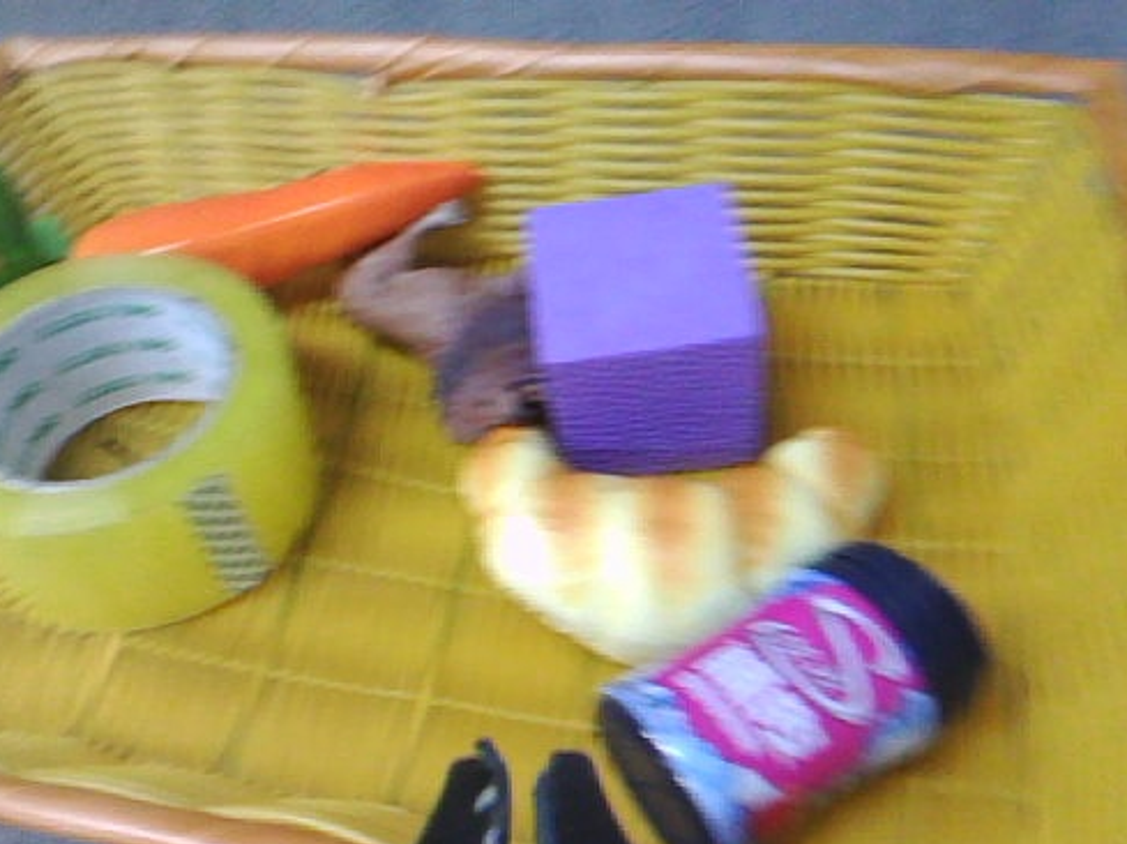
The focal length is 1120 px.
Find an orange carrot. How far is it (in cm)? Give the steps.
Pixel: (277, 231)
Edge pixels: (271, 188), (290, 276)
Size in the image = √((290 - 271)² + (276 - 188)²) = 90 px
Real size ≈ 2.9 cm
Depth = focal length × real size / size in the image = 1120 × 2.9 / 90 = 36.1 cm
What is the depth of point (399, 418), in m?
0.375
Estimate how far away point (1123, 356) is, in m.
0.284
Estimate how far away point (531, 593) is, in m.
0.301
